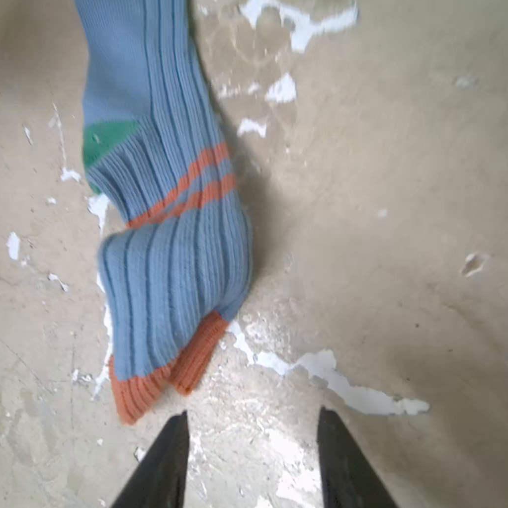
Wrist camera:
If the end effector should aim straight at the sock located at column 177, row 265, what in-plane move is needed (mm)? Count right and up as positive. Answer: [-30, 21]
gripper pushed 40 mm where it points... still short of the sock? Answer yes or no. Answer: yes
